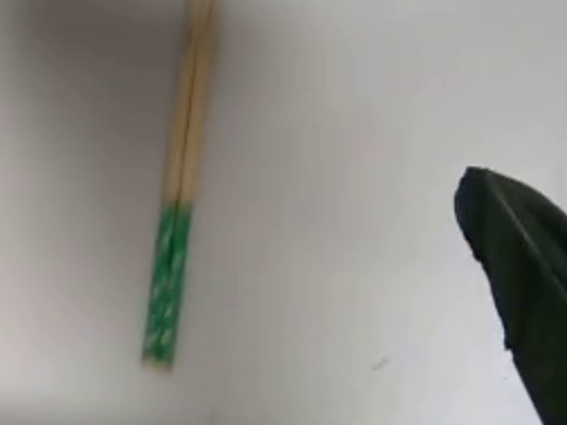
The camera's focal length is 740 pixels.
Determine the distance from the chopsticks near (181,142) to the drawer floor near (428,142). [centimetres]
Roughly 10.8 cm
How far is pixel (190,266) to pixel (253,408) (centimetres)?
Roughly 6.7 cm
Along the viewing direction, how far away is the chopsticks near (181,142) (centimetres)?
Roughly 32.6 cm
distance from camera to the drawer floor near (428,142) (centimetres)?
Roughly 34.1 cm
